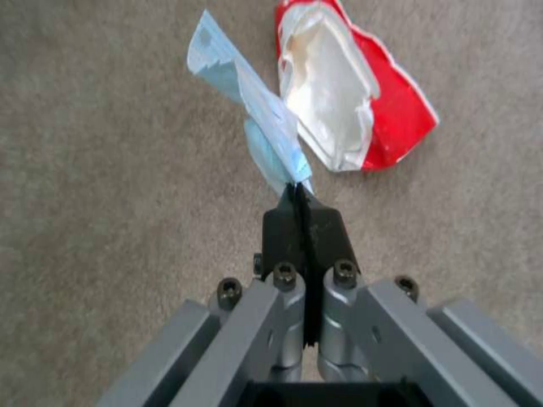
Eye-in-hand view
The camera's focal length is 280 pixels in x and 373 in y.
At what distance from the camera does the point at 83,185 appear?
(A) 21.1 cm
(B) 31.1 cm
(A)

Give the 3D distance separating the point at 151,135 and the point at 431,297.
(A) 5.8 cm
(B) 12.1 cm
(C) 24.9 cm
(C)

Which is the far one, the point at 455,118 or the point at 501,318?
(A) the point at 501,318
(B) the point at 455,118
(B)

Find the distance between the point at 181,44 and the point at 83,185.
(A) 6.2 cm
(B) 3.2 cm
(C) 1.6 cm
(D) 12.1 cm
(D)

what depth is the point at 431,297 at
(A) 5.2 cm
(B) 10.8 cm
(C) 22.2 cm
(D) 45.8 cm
(C)

